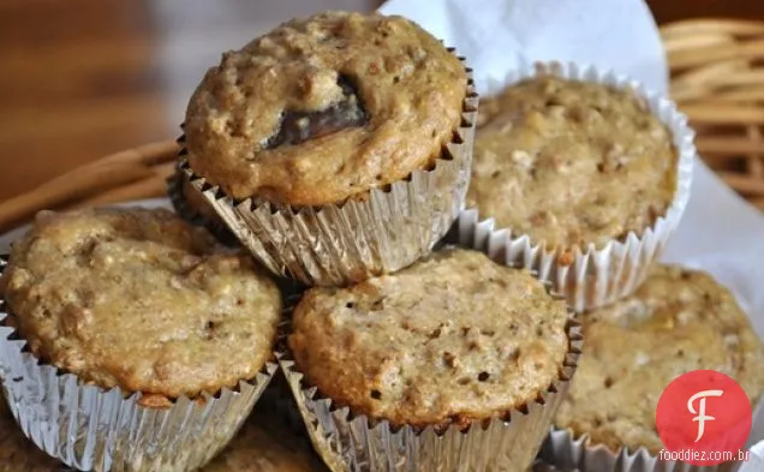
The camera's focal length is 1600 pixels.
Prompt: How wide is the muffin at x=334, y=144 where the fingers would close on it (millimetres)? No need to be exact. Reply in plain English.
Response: roughly 71 mm

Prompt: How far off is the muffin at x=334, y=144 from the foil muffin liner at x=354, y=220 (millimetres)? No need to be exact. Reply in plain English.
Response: 19 mm or so.

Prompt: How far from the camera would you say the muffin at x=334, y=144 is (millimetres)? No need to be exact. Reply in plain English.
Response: It's 380 mm away.

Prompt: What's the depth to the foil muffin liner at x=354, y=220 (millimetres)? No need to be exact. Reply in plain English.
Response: Looks like 382 mm.

